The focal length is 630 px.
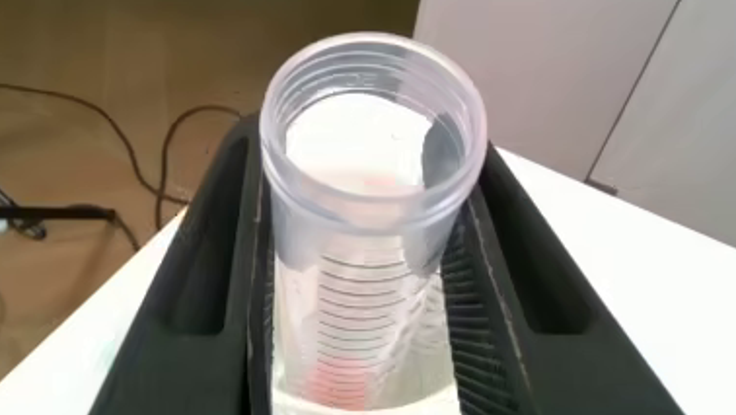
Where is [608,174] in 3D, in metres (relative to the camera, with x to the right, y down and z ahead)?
(0.450, -0.066, 1.254)

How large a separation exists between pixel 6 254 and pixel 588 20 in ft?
3.613

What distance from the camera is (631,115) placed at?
44.78 inches

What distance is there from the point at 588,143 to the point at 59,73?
123.4cm

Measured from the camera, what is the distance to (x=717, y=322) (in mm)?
274

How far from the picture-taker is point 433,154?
0.108 meters

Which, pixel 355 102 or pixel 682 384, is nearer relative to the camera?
pixel 355 102

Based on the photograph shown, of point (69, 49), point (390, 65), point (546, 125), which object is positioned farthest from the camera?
point (69, 49)

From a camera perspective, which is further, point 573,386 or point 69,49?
point 69,49

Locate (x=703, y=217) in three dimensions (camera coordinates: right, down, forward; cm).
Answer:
(60.1, 1.4, 122.1)

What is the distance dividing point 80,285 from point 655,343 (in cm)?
106.2

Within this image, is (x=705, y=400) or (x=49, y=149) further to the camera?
(x=49, y=149)

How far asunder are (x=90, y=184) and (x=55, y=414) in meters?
1.170

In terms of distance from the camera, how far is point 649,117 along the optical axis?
3.706 feet

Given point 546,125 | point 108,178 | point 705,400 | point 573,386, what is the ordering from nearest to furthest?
point 573,386, point 705,400, point 546,125, point 108,178

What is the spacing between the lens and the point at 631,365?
0.259 feet

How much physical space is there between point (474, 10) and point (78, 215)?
30.36 inches

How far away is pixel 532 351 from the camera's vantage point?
7.9 cm

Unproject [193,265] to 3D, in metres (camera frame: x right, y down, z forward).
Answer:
(-0.024, 0.008, 0.086)

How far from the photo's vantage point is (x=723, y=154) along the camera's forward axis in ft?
3.671

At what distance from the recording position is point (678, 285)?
28.3 cm

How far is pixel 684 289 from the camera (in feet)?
0.926

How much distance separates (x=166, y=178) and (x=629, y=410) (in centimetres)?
131.8
